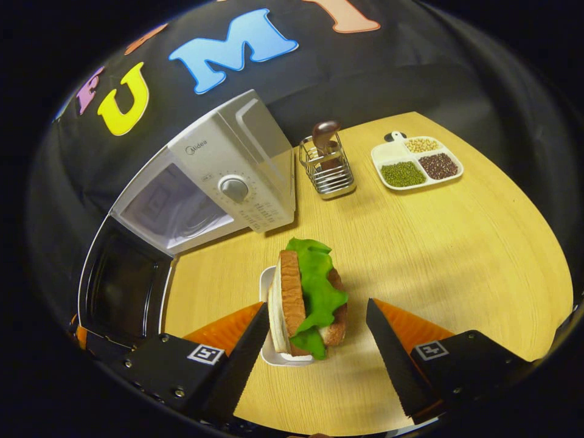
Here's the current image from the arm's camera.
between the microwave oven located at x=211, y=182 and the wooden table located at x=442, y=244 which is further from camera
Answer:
My answer is the microwave oven.
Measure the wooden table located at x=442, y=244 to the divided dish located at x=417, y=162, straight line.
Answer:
Somewhere around 7.0 inches.
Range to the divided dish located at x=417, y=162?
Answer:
I'd say 11.1 inches.
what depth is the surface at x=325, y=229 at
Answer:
Roughly 12.4 inches.
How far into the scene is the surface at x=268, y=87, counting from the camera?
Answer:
The camera is 16.7 inches from the surface at x=268, y=87.
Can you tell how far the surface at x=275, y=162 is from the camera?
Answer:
It's 13.4 inches away.
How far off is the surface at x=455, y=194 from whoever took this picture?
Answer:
It's roughly 8.9 inches from the lens.
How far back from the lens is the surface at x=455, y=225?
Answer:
The surface at x=455, y=225 sits about 7.9 inches away.
